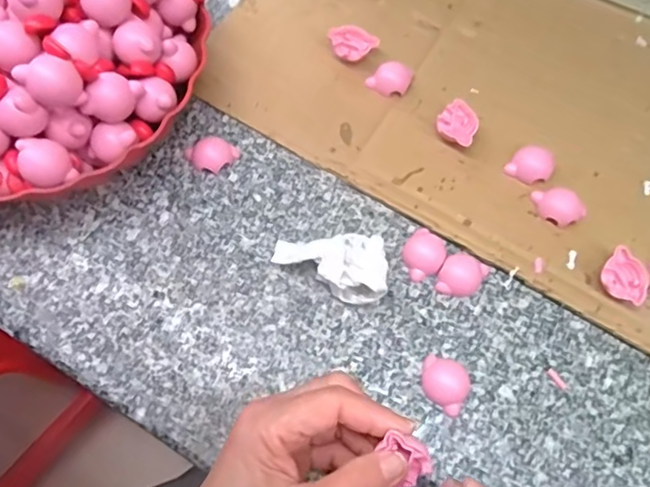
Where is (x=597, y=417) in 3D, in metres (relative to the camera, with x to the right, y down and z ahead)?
(0.171, 0.110, 0.349)

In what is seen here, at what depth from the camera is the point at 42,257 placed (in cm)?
36.9

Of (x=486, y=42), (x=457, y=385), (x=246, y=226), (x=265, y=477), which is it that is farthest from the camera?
(x=486, y=42)

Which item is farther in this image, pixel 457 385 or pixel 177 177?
pixel 177 177

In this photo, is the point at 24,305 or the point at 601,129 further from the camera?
the point at 601,129

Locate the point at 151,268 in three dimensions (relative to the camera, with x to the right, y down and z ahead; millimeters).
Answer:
(-116, 17, 369)

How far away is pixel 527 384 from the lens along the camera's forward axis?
354 millimetres

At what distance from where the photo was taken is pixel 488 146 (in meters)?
0.405

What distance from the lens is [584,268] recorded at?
0.373m

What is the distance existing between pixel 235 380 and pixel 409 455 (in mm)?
124

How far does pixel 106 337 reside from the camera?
35.3 cm

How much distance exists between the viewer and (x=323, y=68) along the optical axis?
1.400 ft

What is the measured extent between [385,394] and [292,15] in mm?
299

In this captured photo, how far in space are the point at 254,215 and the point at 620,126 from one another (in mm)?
282

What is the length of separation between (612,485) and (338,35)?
1.158 feet

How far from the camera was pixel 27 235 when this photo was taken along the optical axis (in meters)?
0.373

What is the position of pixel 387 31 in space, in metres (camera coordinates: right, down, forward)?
(0.050, -0.170, 0.444)

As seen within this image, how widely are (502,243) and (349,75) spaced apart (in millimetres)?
171

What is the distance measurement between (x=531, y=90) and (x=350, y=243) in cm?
19.8

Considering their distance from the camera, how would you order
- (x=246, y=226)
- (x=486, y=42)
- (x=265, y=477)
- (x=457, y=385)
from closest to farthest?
(x=265, y=477)
(x=457, y=385)
(x=246, y=226)
(x=486, y=42)

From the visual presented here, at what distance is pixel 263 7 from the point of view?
44.3 cm

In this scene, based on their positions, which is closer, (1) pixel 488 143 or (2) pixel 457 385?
(2) pixel 457 385

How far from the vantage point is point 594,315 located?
1.193 feet
